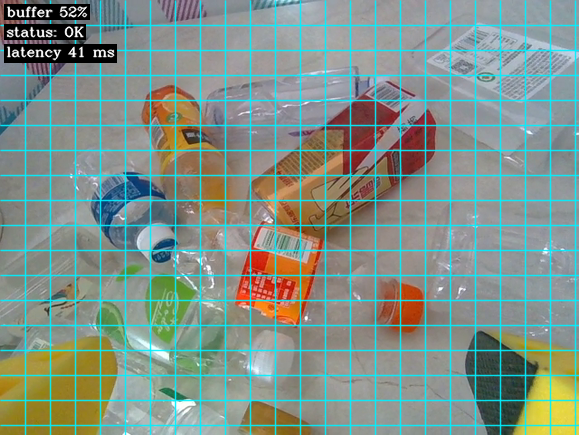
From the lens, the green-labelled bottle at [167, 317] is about 23.1 cm away.
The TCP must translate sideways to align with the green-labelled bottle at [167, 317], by 7.9 cm left.
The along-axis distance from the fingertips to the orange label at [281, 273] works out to 10.4 cm.
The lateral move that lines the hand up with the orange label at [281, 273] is 0.4 cm left.
